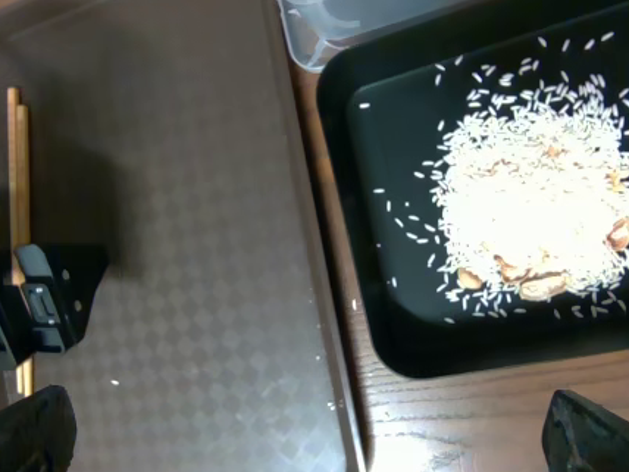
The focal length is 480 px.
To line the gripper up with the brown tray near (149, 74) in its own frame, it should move 11.2 cm left and 4.9 cm up.
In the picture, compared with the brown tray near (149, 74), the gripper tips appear lower.
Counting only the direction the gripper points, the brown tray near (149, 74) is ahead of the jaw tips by 29.0 cm.
